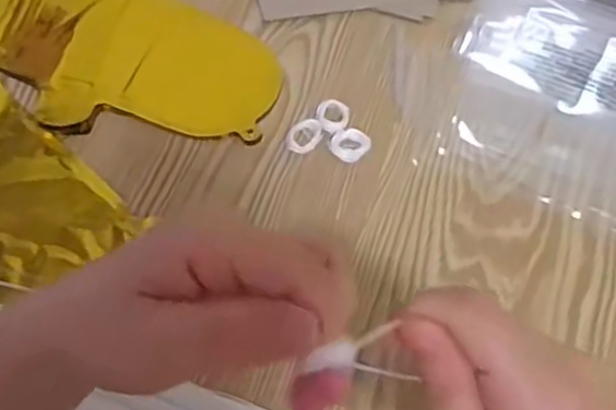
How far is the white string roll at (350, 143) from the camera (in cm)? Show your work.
Endpoints: (336, 158), (363, 132)
True size ≈ 2.7 cm
Size in the image = √((363 - 336)² + (158 - 132)²) = 37 px
Focal length ≈ 710 px
Depth = focal length × true size / size in the image = 710 × 2.7 / 37 = 51.8 cm
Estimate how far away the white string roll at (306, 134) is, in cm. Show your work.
Endpoints: (286, 136), (322, 136)
True size ≈ 2.7 cm
Size in the image = 322 - 286 = 36 px
Depth = focal length × true size / size in the image = 710 × 2.7 / 36 = 53.3 cm
